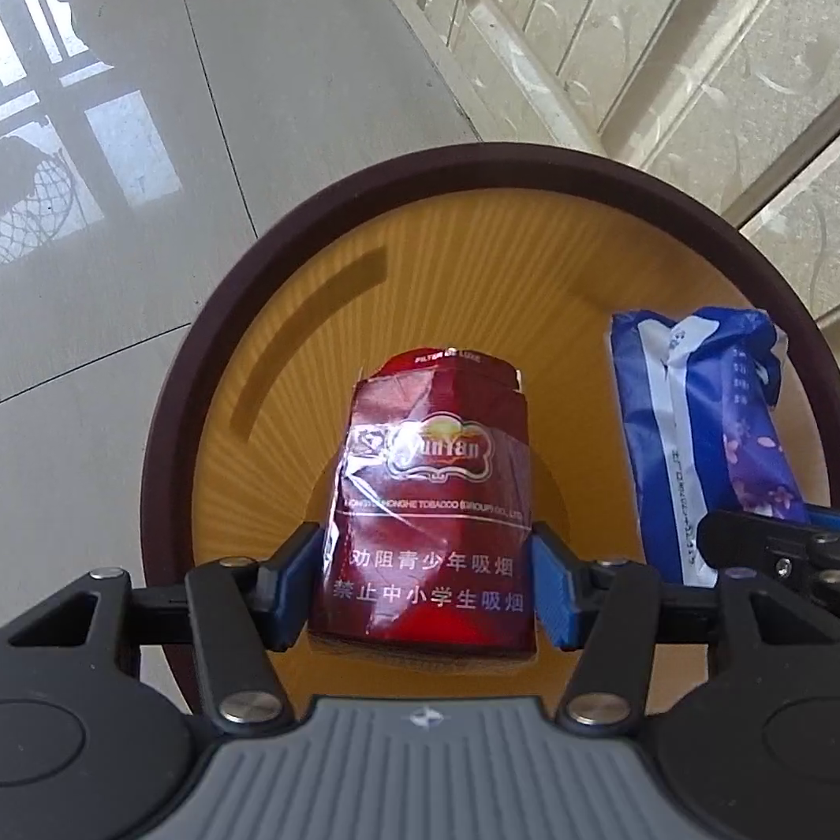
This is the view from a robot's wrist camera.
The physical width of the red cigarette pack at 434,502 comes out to 0.049m.
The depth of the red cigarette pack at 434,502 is 0.135m.
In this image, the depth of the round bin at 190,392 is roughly 0.155m.
